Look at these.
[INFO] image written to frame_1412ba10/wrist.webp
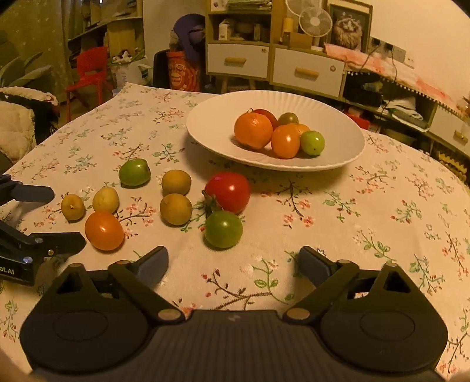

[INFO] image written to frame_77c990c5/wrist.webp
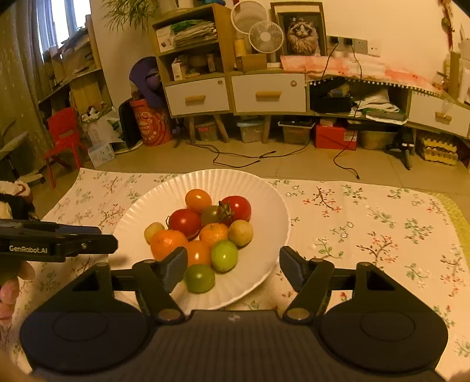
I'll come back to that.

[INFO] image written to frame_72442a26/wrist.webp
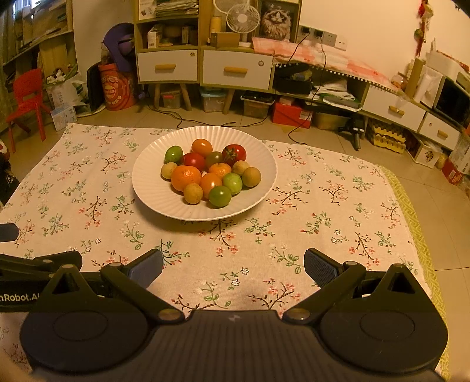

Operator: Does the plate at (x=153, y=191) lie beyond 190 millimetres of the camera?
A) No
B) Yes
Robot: B
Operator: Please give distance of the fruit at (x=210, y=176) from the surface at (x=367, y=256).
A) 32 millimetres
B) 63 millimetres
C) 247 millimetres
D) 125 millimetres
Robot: C
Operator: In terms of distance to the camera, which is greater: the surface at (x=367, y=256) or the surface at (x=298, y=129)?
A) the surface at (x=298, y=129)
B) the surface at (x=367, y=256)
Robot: A
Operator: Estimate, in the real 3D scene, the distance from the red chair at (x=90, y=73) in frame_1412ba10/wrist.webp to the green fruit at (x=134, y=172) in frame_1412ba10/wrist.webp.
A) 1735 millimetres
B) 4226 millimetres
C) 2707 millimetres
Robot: A
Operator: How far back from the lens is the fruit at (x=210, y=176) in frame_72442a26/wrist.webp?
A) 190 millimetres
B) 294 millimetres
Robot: B
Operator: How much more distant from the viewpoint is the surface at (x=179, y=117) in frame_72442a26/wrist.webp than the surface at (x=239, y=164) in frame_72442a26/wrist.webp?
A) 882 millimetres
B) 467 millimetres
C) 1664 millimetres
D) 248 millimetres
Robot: A
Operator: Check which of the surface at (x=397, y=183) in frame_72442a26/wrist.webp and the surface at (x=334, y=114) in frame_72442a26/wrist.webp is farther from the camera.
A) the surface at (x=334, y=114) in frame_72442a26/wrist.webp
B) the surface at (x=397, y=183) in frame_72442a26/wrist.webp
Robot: A
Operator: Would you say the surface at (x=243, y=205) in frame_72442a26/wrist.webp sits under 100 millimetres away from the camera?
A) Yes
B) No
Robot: B
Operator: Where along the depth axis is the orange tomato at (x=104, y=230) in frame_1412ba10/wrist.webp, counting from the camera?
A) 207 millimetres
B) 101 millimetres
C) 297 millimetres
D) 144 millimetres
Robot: D
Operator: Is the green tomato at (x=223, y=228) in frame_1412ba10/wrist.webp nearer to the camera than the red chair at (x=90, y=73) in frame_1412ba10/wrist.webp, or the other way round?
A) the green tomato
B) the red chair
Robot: A
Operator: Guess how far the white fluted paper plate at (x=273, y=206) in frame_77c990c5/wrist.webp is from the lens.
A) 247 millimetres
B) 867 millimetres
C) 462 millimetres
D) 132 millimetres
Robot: A
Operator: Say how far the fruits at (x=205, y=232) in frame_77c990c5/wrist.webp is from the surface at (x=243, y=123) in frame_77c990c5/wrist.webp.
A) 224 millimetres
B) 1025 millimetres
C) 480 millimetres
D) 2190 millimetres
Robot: B
